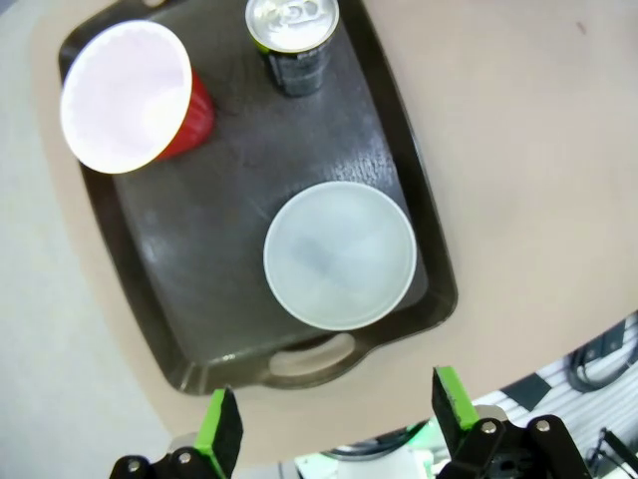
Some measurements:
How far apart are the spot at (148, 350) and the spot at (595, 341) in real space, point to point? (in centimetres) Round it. Somewhere around 68 cm.
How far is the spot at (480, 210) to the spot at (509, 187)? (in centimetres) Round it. About 4 cm.
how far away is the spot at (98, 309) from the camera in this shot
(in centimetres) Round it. It's roughly 34 cm from the lens.
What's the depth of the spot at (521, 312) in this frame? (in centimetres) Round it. Approximately 33 cm.
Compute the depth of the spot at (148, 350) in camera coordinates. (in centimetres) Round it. Close to 34 cm.
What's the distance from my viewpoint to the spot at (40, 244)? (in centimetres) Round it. 32 cm.
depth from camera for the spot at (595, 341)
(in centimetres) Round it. 48 cm, roughly.
